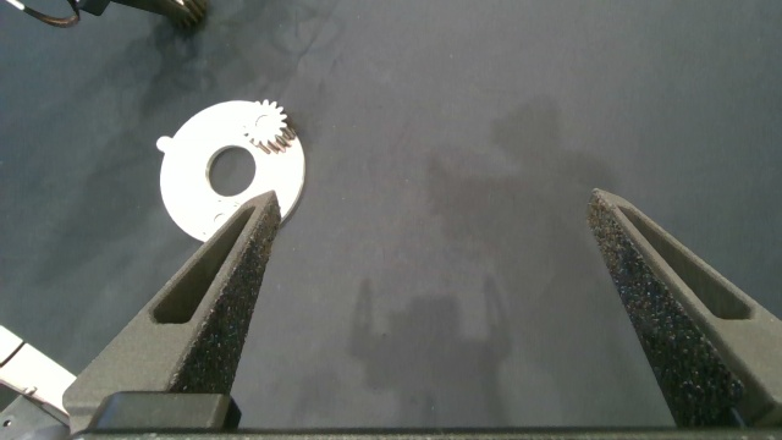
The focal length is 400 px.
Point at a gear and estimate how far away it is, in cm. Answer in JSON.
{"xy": [270, 135], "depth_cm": 36.1}
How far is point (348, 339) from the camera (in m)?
0.341
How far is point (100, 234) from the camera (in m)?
0.376
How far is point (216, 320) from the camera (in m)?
0.082
